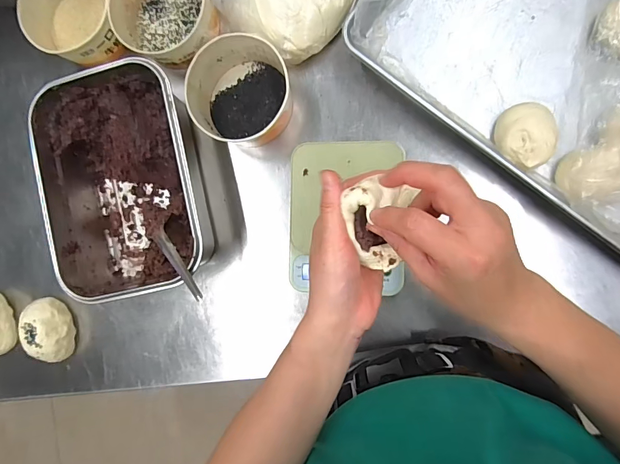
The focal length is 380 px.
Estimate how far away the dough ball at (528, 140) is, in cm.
44.9
